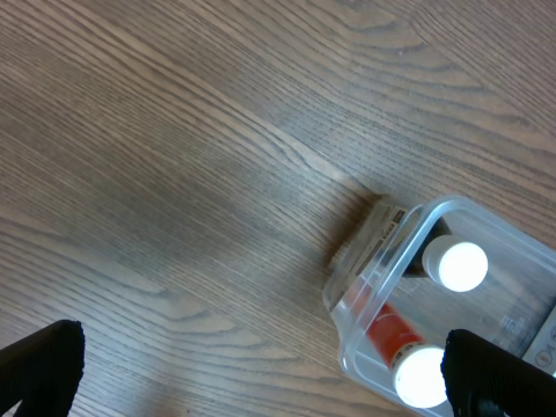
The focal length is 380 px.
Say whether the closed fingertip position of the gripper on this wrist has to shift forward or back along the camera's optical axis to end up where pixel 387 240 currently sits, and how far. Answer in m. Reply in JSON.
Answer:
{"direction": "forward", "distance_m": 0.164}

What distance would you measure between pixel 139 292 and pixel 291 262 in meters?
0.13

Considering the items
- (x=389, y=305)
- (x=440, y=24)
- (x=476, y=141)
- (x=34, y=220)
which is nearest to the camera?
(x=389, y=305)

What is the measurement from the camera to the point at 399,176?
12.74 inches

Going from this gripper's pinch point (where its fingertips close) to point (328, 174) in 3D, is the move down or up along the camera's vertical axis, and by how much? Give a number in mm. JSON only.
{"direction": "up", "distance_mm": 62}

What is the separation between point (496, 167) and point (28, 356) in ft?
1.19

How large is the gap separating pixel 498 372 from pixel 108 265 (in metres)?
0.29

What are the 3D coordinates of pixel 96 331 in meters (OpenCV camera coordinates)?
(-0.152, 0.103, 0.307)

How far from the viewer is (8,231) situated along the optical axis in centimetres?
28.5

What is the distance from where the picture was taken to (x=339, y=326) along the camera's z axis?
26.2 cm

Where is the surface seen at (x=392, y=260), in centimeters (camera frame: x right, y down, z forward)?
(7.1, 3.2, 23.7)

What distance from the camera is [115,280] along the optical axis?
30.3 cm

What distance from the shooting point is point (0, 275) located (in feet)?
0.95

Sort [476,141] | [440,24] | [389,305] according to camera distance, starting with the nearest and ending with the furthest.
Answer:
[389,305]
[440,24]
[476,141]

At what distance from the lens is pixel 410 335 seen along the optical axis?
21.0 centimetres

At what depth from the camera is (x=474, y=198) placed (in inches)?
13.28

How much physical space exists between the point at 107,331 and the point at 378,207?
252 mm

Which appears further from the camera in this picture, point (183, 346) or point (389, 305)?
point (183, 346)

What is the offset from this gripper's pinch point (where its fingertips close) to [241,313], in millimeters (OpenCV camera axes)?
(-27, 56, 228)

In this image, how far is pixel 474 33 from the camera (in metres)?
0.31

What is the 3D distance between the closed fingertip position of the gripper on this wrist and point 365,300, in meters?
0.16

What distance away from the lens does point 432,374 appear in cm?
19.5

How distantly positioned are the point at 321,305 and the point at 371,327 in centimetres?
9.8

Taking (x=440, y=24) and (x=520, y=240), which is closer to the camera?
(x=440, y=24)

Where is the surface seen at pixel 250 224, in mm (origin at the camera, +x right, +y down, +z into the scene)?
(-23, 13, 312)

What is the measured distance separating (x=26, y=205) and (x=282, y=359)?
9.76 inches

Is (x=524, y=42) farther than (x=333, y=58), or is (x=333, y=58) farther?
(x=524, y=42)
